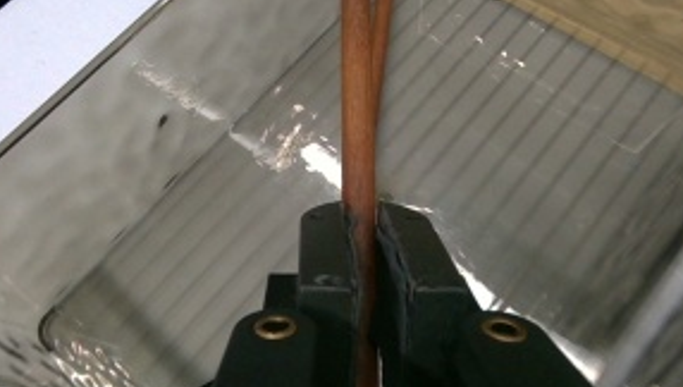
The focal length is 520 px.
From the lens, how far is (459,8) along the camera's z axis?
9.49 inches

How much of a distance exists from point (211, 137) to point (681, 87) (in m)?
0.192

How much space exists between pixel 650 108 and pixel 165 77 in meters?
0.187

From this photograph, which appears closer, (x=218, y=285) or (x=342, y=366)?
(x=342, y=366)

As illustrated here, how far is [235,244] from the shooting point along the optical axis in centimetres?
20.5

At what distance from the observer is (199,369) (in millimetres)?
187

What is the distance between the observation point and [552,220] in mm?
198

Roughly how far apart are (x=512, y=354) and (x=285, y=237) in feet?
0.484

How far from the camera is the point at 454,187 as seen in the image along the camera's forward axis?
0.207m

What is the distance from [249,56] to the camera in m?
0.210

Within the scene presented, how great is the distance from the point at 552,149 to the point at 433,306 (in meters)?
0.159

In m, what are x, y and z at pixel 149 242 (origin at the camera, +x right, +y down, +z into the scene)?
(-0.079, 0.020, 0.208)

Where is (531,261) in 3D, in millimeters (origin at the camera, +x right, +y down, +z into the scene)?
(69, 25, 193)

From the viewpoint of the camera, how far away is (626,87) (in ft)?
0.717

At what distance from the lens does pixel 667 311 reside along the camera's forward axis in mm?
182

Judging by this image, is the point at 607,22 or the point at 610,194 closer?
the point at 610,194

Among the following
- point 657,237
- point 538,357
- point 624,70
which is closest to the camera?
point 538,357
